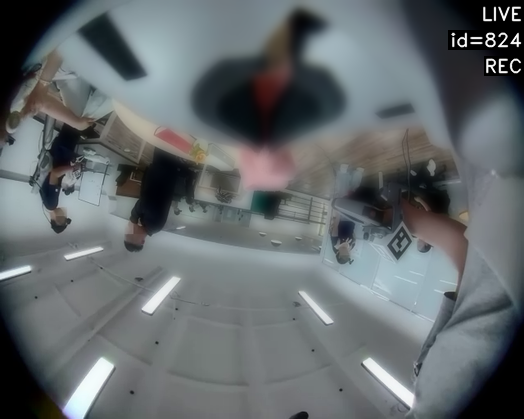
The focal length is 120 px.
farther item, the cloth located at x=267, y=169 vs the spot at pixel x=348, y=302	the spot at pixel x=348, y=302
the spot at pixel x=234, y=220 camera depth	5.8 m
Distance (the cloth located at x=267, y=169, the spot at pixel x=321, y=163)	2.4 m
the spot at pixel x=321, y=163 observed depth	2.1 m
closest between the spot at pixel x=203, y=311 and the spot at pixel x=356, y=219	the spot at pixel x=356, y=219
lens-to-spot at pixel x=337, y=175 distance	2.1 m
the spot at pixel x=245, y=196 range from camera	3.7 m
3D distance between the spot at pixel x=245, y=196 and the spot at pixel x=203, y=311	3.4 m
